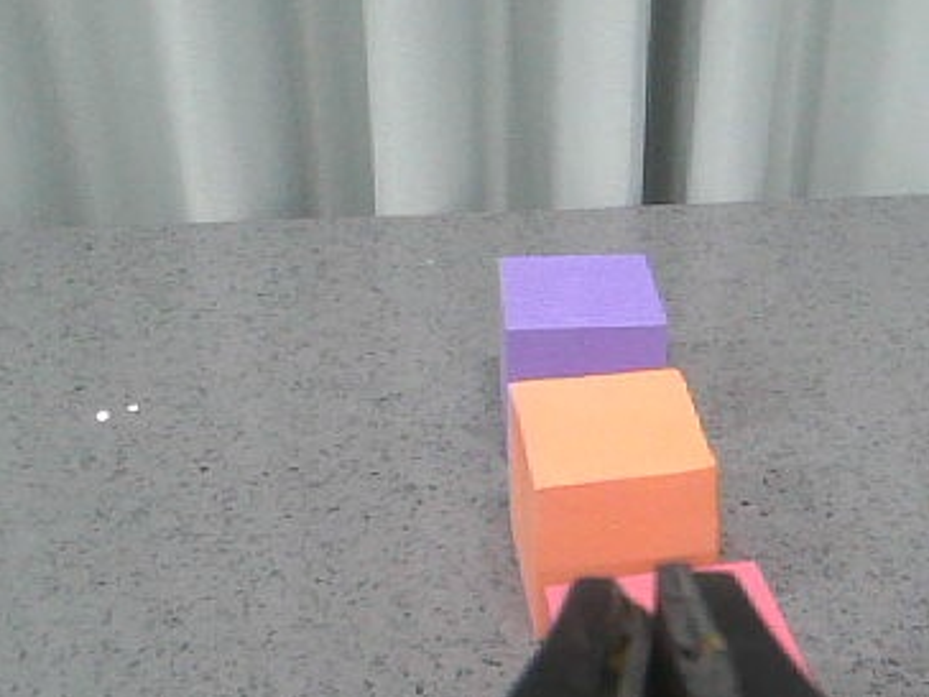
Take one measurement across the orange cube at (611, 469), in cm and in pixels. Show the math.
Real size ≈ 6.7 cm
Opposite edges: (603, 376), (621, 572)
Apparent size = √((621 − 603)² + (572 − 376)²) = 197 px
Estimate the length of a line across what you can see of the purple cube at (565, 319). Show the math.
Real size ≈ 5.9 cm
Opposite edges: (504, 319), (664, 319)
Apparent size = 664 − 504 = 160 px
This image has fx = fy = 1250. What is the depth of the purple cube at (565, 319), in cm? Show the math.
Depth = focal length × real size / apparent size = 1250 × 5.9 / 160 = 46.1 cm
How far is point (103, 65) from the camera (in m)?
0.635
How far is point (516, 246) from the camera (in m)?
0.638
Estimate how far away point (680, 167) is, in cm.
71.6
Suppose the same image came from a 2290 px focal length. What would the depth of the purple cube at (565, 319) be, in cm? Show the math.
Depth = focal length × real size / apparent size = 2290 × 5.9 / 160 = 84.4 cm
